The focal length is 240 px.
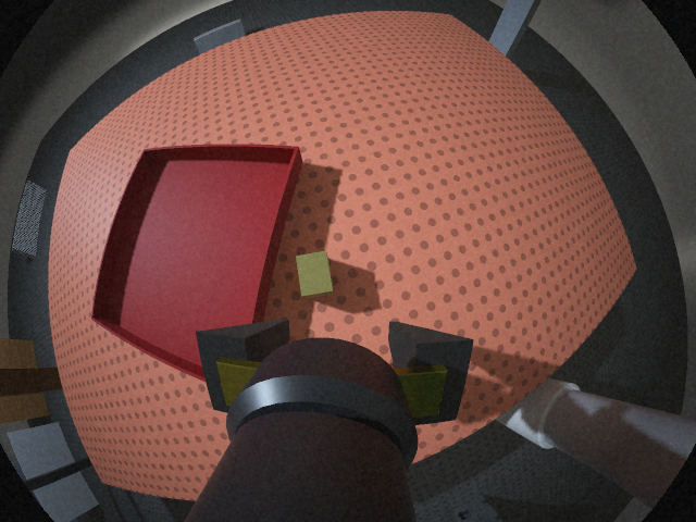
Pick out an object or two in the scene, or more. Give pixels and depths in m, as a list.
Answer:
- block (314, 274): 0.200 m
- tray (194, 246): 0.231 m

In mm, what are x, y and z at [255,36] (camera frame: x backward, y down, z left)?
(-336, -477, 197)

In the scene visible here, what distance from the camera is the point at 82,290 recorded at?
217mm

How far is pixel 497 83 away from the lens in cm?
30.9

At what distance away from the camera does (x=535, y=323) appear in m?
0.22

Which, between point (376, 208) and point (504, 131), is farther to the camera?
point (504, 131)

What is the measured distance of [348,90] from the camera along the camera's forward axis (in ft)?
0.94

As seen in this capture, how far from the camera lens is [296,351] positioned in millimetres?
69

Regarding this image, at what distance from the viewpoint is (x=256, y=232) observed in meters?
0.23

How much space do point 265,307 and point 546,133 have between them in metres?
0.51

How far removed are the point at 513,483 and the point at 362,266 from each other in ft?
5.28

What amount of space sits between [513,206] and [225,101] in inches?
16.91

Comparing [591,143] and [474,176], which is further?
[591,143]

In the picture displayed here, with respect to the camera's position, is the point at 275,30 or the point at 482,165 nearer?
the point at 482,165

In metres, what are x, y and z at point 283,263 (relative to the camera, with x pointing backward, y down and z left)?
(-0.231, 0.003, 0.063)

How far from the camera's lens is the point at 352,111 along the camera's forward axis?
275 mm

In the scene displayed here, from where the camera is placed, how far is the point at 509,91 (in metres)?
0.30

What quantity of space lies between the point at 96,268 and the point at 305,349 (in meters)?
0.40
